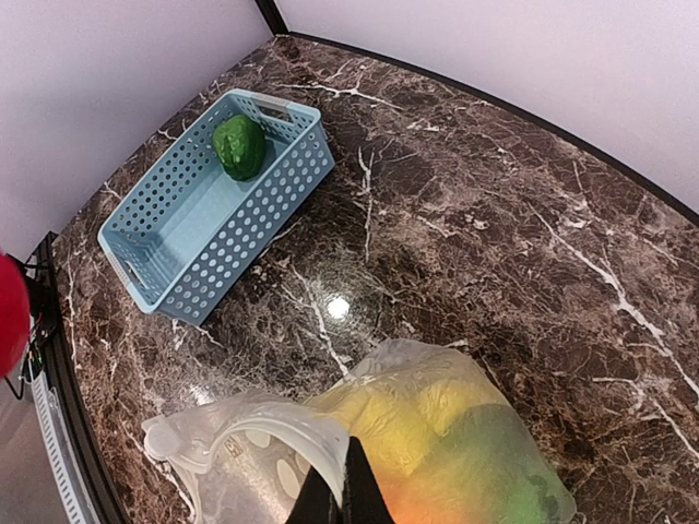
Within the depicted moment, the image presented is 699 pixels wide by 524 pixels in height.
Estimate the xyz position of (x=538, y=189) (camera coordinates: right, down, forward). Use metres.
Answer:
(0.219, -0.081, 0.366)

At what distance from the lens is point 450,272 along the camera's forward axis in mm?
359

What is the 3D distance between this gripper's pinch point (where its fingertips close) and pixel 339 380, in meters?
0.254

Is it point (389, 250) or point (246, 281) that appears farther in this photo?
point (246, 281)

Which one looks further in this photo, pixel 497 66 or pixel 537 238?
pixel 497 66

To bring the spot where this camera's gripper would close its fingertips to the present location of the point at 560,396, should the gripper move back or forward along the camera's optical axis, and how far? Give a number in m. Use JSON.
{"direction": "forward", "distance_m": 0.177}

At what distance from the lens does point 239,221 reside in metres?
0.386

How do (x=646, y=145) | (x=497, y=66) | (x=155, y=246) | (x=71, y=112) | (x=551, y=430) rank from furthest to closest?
(x=71, y=112) > (x=155, y=246) > (x=497, y=66) > (x=646, y=145) > (x=551, y=430)

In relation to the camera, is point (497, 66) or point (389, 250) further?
point (497, 66)

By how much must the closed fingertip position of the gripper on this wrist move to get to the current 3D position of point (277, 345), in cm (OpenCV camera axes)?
(-6.4, 3.4, 28.7)

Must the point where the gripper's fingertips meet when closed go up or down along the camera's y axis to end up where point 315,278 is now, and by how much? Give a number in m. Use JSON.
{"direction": "up", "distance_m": 0.035}

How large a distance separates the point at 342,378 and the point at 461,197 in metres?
0.229

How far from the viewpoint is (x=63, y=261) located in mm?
606

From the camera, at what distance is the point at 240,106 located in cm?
51.3

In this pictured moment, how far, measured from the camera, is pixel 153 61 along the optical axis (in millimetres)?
644

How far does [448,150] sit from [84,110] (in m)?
0.699

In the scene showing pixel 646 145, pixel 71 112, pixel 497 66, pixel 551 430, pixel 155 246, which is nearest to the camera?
pixel 551 430

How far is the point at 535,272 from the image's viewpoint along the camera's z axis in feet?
1.078

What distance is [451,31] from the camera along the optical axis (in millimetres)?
432

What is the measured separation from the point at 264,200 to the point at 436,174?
198mm

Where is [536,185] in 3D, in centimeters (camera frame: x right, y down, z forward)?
(21.8, -8.6, 37.0)

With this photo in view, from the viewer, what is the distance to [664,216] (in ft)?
0.985

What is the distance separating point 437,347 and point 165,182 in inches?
16.82

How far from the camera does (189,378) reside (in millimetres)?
395

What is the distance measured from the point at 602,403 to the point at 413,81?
48.4 centimetres

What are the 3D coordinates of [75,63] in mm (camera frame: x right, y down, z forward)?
(-516, -390, 534)

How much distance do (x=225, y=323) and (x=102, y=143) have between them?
0.562 m
